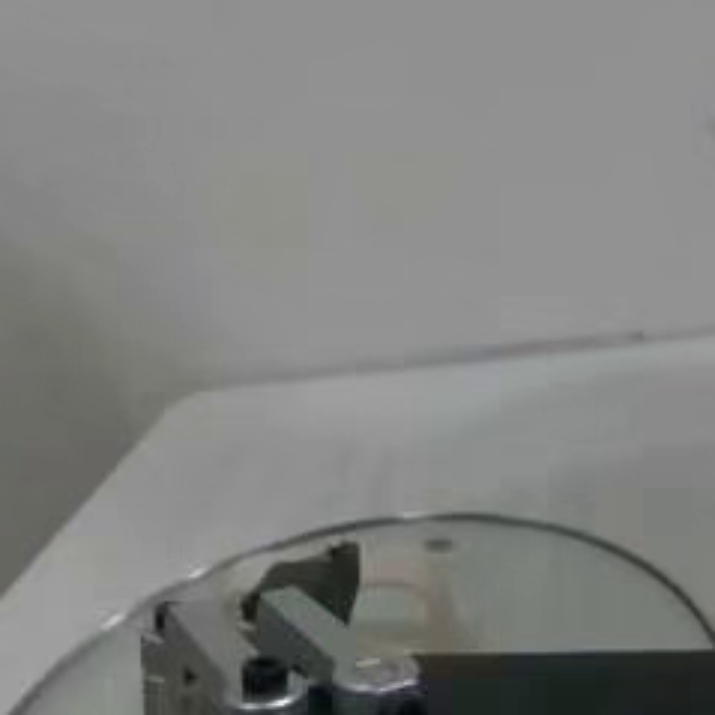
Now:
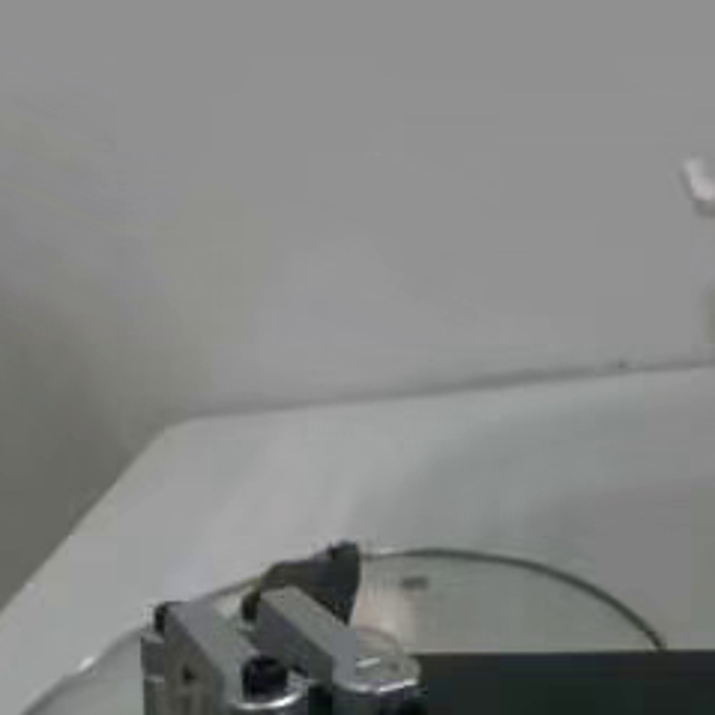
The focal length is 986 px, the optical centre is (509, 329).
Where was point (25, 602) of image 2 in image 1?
[42, 569]
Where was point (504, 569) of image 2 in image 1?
[526, 533]
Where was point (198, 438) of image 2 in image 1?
[213, 409]
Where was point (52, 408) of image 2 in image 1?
[65, 380]
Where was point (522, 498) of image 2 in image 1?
[542, 464]
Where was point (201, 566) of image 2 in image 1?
[219, 533]
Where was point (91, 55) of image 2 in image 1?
[102, 21]
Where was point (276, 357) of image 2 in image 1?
[291, 328]
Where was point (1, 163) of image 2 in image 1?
[12, 131]
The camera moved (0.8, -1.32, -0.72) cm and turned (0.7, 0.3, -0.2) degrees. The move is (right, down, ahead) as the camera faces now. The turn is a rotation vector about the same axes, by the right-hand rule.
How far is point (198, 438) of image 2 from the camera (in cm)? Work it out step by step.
Same point in image 1: (213, 409)
Lens distortion: small
Corrected for the turn = (213, 409) rotated by (-0.7, -0.3, 0.2) degrees = (207, 420)
Shift in y = 420 − 438 = -18 px
Pixels from centre = 420 − 329 = 91 px
Depth = (focal length × move down − pixels from centre × move ahead) ÷ shift = (986 × (-1.32) − 91 × (-0.72)) ÷ (-18) = (-1301.52 − (-65.52)) ÷ (-18) = -1236 ÷ (-18) = 68.7 cm
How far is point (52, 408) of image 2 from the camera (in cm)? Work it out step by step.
Same point in image 1: (65, 380)
Lens distortion: small
Corrected for the turn = (65, 380) rotated by (-0.7, -0.3, 0.2) degrees = (58, 391)
Shift in y = 391 − 408 = -17 px
Pixels from centre = 391 − 329 = 62 px
Depth = (focal length × move down − pixels from centre × move ahead) ÷ shift = (986 × (-1.32) − 62 × (-0.72)) ÷ (-17) = (-1301.52 − (-44.64)) ÷ (-17) = -1256.88 ÷ (-17) = 73.9 cm
